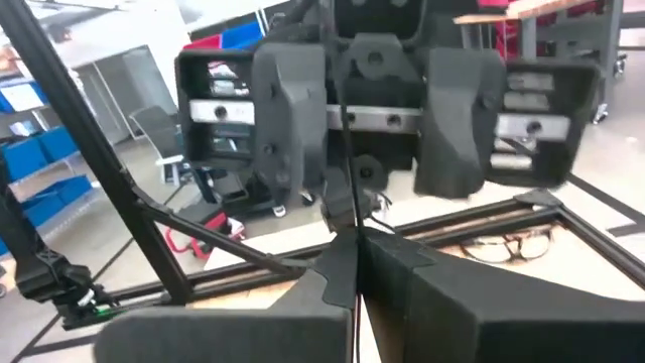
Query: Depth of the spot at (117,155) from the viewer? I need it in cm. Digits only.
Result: 55.0
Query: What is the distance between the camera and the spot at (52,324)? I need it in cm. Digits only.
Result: 222.3
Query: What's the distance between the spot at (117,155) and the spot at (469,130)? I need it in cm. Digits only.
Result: 58.6
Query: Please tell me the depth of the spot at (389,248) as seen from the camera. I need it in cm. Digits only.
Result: 8.3
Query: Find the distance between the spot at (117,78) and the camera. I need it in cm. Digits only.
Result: 432.9
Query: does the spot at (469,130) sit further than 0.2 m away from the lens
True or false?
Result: False.
